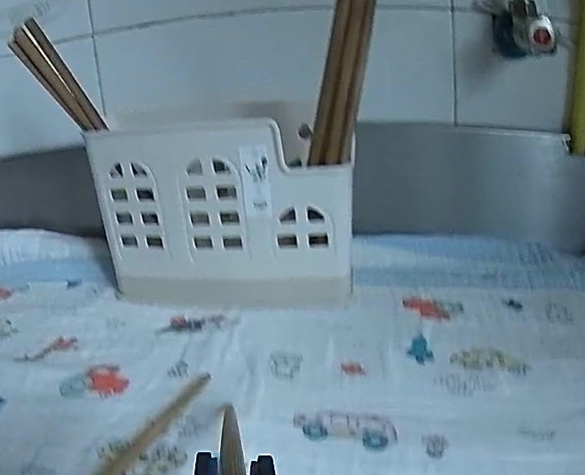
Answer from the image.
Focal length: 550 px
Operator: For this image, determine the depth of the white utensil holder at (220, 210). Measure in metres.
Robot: 0.386 meters
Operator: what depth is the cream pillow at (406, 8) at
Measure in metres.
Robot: This photo doesn't show any cream pillow.
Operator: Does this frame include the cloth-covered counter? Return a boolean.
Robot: true
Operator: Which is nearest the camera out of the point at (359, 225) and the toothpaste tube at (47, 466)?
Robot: I can't answer that: there isn't a toothpaste tube in the photo.
